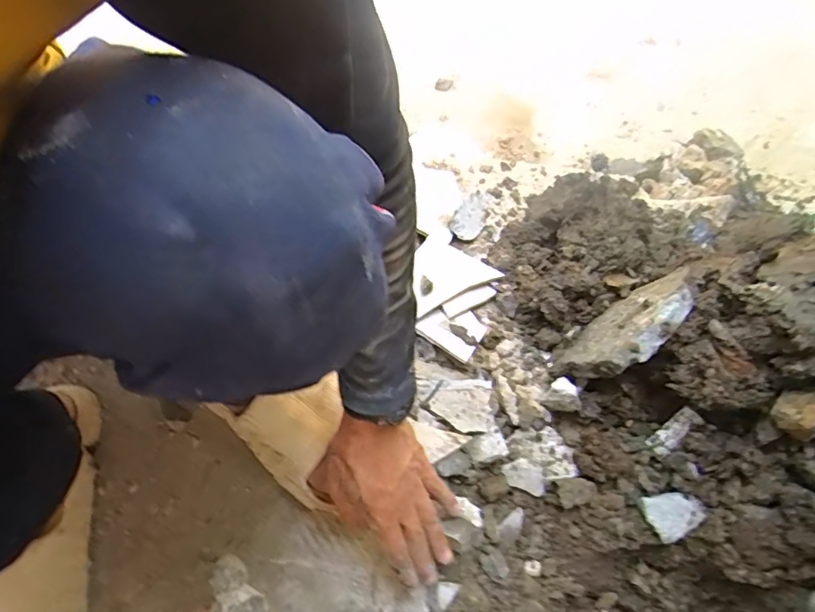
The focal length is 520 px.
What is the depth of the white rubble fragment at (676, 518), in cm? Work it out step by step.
Opposite edges: (644, 496), (677, 541)
True size ≈ 6.3 cm
Apparent size = √((677 − 644)² + (541 − 496)²) = 56 px
Depth = focal length × true size / apparent size = 520 × 6.3 / 56 = 58.5 cm
